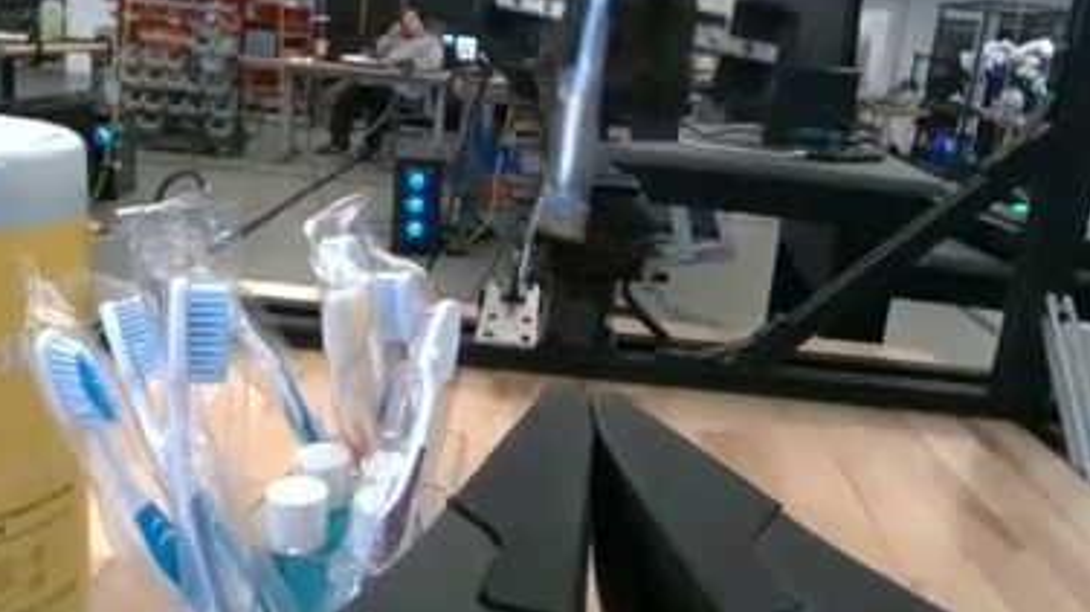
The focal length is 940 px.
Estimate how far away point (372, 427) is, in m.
0.38
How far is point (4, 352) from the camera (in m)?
0.34
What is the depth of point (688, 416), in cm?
74.1
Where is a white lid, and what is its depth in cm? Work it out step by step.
Position in the image: (297, 503)
Opposite edges: (297, 477), (297, 552)
Size in pixels = 552 - 477 = 75 px
Physical size ≈ 2.8 cm
Depth = focal length × physical size / size in pixels = 940 × 2.8 / 75 = 35.1 cm
